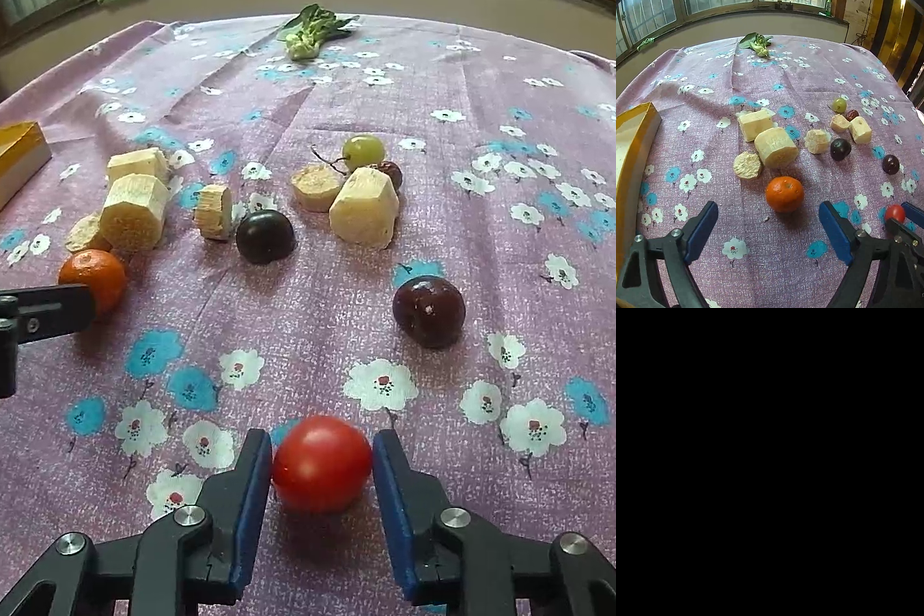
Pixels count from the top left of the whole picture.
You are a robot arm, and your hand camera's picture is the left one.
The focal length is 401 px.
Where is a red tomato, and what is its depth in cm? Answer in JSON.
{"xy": [322, 464], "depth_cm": 11.1}
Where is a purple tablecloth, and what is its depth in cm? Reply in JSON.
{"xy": [581, 228], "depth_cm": 19.5}
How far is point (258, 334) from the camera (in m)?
0.170
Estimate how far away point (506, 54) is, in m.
0.372
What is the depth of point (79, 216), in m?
0.234
